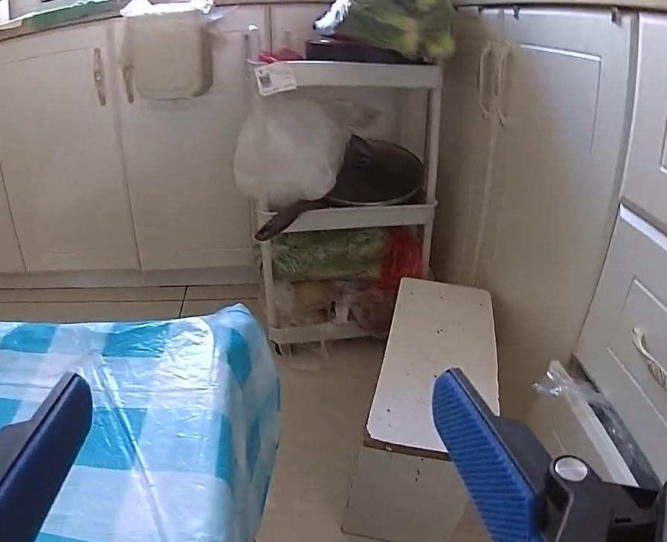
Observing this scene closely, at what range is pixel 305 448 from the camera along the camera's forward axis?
2.623 feet

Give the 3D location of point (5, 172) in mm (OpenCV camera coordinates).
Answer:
(-858, -261, 959)

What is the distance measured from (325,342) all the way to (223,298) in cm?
33.8

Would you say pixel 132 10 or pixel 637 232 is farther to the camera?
pixel 132 10

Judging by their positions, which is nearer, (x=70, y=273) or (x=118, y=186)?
(x=118, y=186)

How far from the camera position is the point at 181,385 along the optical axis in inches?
12.84

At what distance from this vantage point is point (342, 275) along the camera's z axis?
975 mm

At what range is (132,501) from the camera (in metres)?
0.235

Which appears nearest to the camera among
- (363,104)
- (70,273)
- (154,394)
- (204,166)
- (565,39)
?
(154,394)

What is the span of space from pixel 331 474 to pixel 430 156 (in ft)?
2.064

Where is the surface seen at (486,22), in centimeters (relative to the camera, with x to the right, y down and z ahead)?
(29.0, -43.5, 70.0)

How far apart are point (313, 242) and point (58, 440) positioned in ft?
2.799

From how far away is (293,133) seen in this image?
2.584 feet

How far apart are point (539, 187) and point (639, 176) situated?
0.222 metres

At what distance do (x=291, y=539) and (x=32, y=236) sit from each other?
40.45 inches

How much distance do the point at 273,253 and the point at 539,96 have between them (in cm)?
58.7

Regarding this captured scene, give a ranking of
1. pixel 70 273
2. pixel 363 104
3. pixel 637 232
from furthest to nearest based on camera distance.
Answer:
1. pixel 70 273
2. pixel 363 104
3. pixel 637 232

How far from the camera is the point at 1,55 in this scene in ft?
2.651

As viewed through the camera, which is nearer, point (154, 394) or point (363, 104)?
point (154, 394)

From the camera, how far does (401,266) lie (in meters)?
0.992

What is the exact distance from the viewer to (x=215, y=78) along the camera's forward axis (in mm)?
930

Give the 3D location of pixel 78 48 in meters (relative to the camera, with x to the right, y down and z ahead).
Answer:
(-0.576, -0.523, 0.849)

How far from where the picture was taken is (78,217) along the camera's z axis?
1058mm
